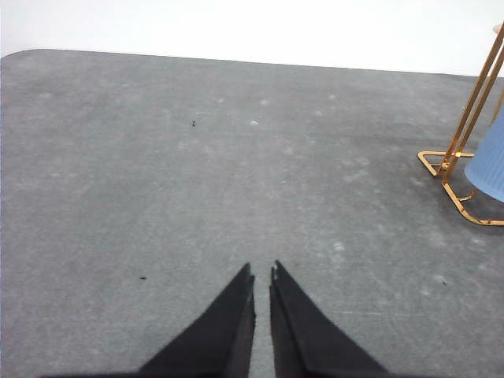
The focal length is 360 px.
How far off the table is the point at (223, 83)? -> Its height is 0.0cm.
